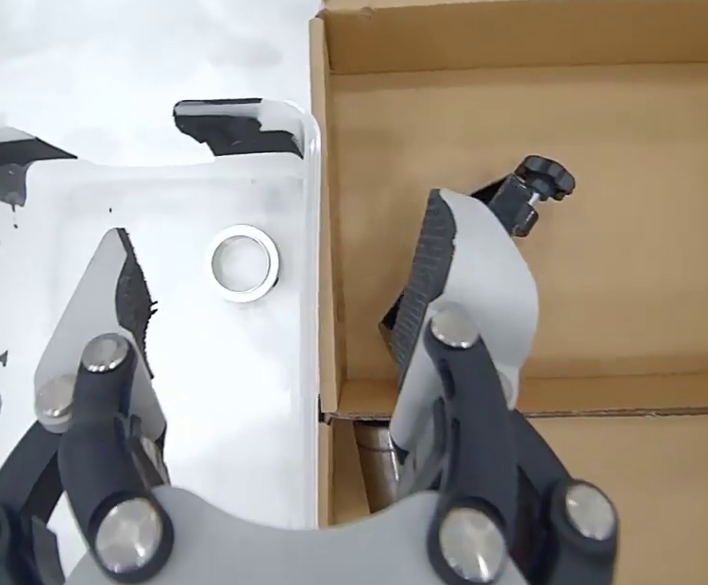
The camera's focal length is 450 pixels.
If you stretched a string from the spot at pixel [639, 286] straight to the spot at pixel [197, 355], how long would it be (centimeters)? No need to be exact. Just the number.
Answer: 28
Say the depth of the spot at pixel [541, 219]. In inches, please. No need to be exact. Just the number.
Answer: 12
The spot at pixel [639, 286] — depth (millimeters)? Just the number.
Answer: 294
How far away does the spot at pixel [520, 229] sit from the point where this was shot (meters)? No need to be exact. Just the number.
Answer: 0.24
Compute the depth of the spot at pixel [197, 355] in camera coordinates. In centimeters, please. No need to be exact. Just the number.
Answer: 29
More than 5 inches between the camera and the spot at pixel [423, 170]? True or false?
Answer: True.
